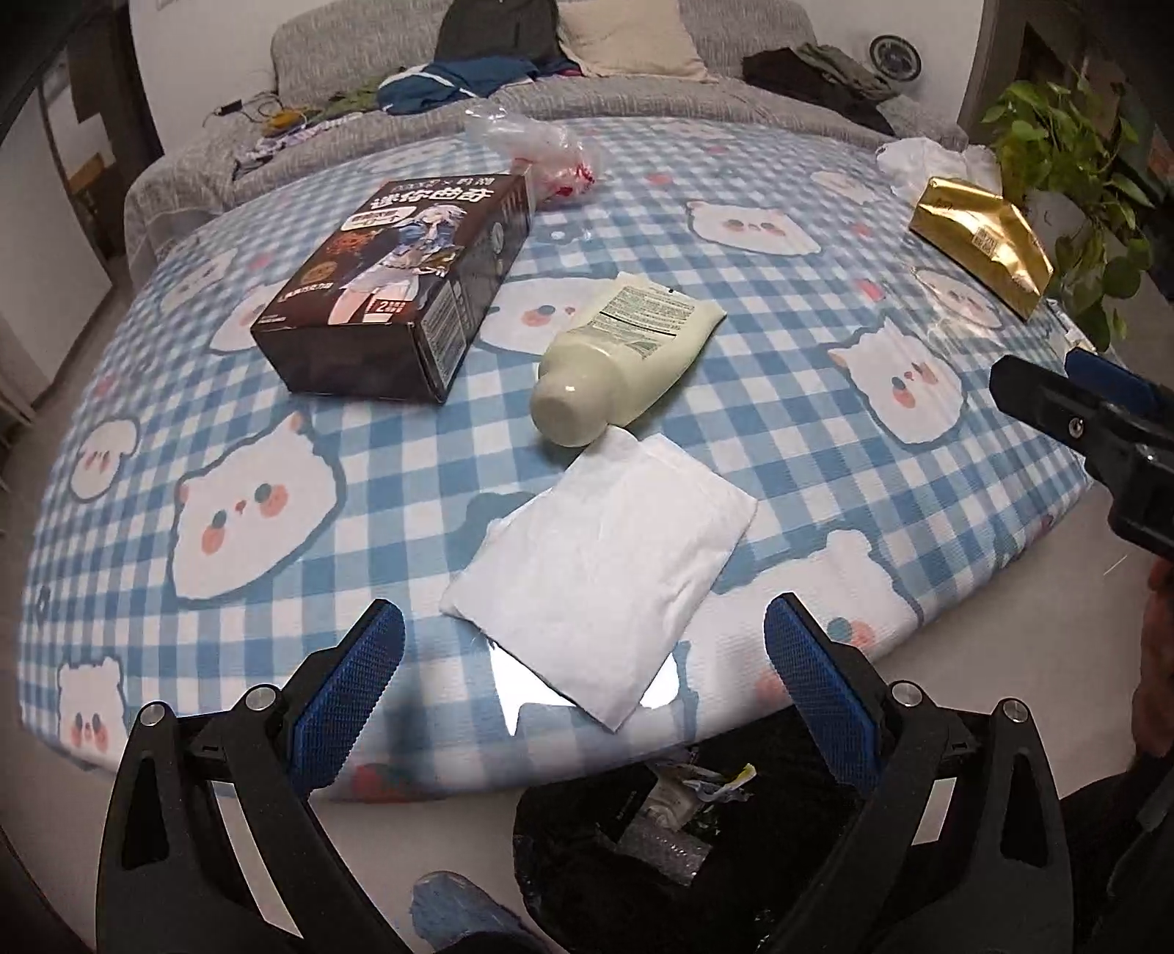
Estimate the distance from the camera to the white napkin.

13.1 centimetres

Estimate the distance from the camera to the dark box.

14.8 centimetres

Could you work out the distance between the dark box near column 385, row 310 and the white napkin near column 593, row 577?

12.1 centimetres

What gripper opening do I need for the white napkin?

6.3 centimetres

